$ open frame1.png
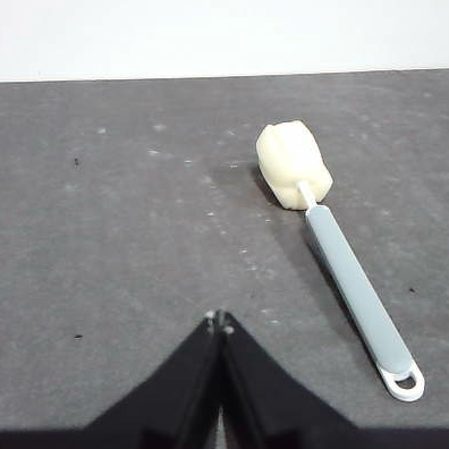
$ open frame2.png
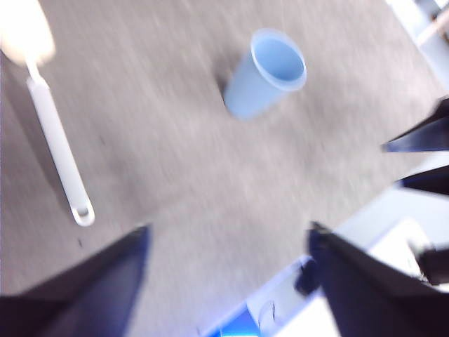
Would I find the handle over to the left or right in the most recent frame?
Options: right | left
left

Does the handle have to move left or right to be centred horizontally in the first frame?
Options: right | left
left

